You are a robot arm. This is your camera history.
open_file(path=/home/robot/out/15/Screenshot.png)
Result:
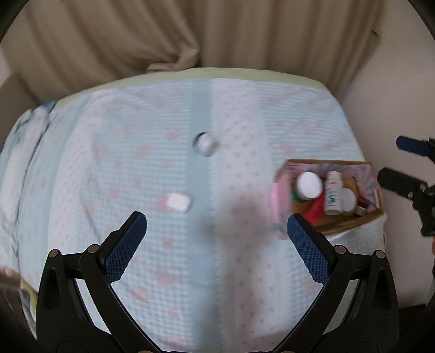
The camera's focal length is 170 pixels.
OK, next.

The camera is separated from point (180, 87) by 63 cm.
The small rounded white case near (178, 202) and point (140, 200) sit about 11 cm from each other.
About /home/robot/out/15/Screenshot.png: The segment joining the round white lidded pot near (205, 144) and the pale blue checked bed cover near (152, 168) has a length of 18 cm.
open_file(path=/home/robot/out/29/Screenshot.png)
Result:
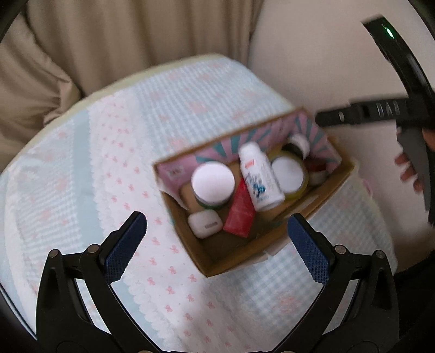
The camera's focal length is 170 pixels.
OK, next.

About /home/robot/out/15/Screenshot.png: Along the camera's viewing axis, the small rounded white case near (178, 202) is 43 cm out.
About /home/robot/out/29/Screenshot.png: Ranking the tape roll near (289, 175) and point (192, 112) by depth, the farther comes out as point (192, 112).
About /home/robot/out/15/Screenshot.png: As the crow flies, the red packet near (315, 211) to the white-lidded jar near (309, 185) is 7 cm.
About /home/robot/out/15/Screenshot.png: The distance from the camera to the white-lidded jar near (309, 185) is 38 cm.
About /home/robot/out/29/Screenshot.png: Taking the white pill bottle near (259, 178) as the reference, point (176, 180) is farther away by 5 cm.
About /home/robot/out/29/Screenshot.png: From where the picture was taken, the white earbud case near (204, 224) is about 27 cm away.
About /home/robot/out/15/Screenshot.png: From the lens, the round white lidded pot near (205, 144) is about 47 cm away.
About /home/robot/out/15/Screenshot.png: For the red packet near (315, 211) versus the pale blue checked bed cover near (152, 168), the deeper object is the pale blue checked bed cover.
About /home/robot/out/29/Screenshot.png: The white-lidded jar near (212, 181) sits 30 cm from the camera.
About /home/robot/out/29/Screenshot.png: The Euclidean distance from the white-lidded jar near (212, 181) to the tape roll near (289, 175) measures 14 cm.
